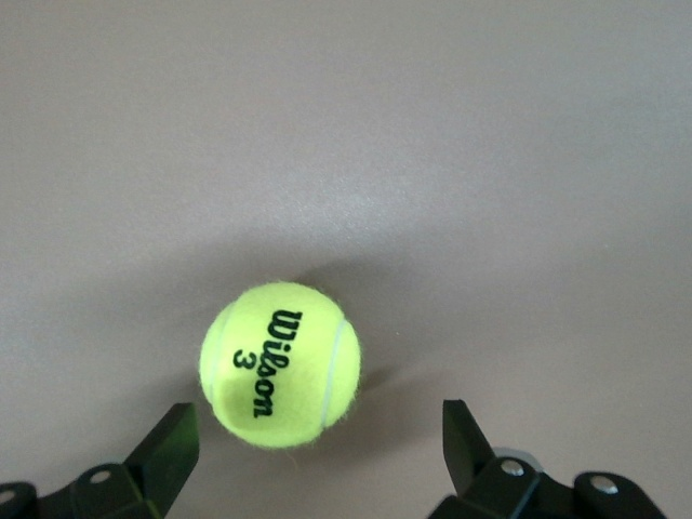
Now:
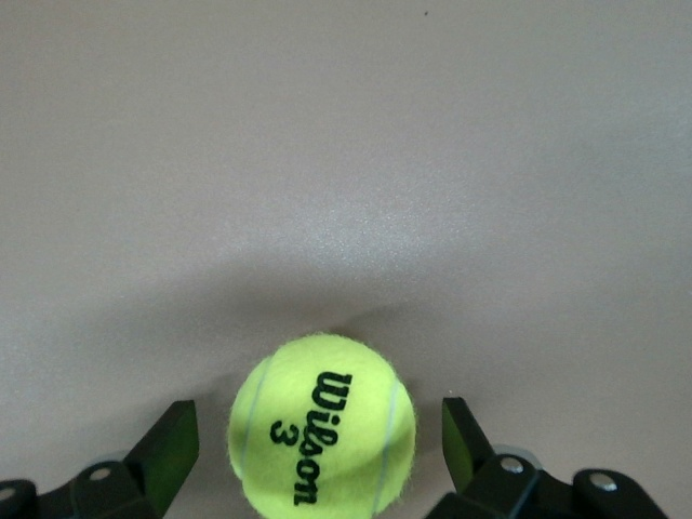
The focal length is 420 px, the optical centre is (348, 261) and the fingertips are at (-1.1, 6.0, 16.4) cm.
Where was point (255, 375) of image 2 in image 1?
[221, 316]
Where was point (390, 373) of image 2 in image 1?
[338, 313]
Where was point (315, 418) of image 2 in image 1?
[270, 347]
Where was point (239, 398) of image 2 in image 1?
[208, 335]
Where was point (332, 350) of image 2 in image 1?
[287, 293]
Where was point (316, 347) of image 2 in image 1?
[273, 291]
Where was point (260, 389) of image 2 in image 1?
[224, 326]
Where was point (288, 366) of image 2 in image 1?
[248, 306]
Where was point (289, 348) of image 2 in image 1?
[250, 293]
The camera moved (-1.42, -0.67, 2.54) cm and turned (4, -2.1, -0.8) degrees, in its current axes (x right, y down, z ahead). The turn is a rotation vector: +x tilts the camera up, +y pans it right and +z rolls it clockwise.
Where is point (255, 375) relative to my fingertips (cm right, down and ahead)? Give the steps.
Match in image 1: (221, 316)
Lens distortion: small
Corrected for the turn = (221, 316) rotated by (-4, 2.1, 0.8) degrees = (235, 344)
Disparity in y = 344 - 375 = -31 px
Pixels from centre = 344 - 261 = 83 px
Depth = (focal length * move down - pixels from centre * move ahead) / disparity = (420 * (-0.67) - 83 * 2.54) / (-31) = (-281.4 - 210.82) / (-31) = -492.22 / (-31) = 15.9 cm
Right of the camera = (x - centre x) * depth / focal length = (255 - 348) * 15.9 / 420 = -3.5 cm
Down from the camera = (y - centre y) * depth / focal length = (375 - 261) * 15.9 / 420 = 4.3 cm
From the fingertips = (right, down, depth) - fingertips = (-3.5, 4.3, 15.9) - (-1.1, 6.0, 16.4) = (-2.4, -1.7, -0.5) cm
Is that point where the fingertips would close? maybe
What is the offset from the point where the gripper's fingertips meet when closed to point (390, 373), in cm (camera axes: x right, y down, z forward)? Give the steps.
Match in image 1: (338, 313)
Lens distortion: small
Corrected for the turn = (338, 313) rotated by (-4, 2.1, 0.8) degrees = (352, 343)
Disparity in x = 352 - 390 = -38 px
Pixels from centre = 352 - 348 = 4 px
Depth = (focal length * move right - pixels from centre * move ahead) / disparity = (420 * (-1.42) - 4 * 2.54) / (-38) = (-596.4 - 10.16) / (-38) = -606.56 / (-38) = 16.0 cm
Right of the camera = (x - centre x) * depth / focal length = (390 - 348) * 16.0 / 420 = 1.6 cm
Down from the camera = (y - centre y) * depth / focal length = (373 - 261) * 16.0 / 420 = 4.3 cm
From the fingertips = (right, down, depth) - fingertips = (1.6, 4.3, 16.0) - (-1.1, 6.0, 16.4) = (2.7, -1.7, -0.4) cm
Is that point where the fingertips would close? maybe
